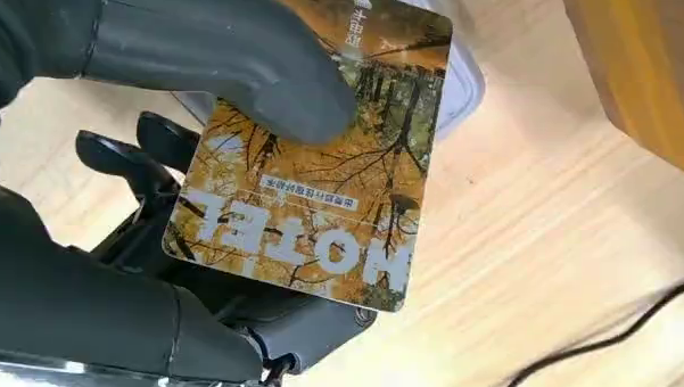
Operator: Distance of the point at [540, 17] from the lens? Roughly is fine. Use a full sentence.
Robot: Along the camera's viewing axis, the point at [540, 17] is 0.20 metres out.
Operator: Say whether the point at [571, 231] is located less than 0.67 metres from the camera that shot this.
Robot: Yes.
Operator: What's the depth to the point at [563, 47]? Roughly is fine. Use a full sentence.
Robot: Measured from the camera, the point at [563, 47] is 0.21 metres away.
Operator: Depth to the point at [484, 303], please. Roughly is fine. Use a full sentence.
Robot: Judging by eye, the point at [484, 303] is 0.28 metres from the camera.
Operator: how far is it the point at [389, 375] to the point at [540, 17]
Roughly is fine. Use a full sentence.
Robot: A string stretched from the point at [389, 375] to the point at [540, 17] would measure 0.21 metres.
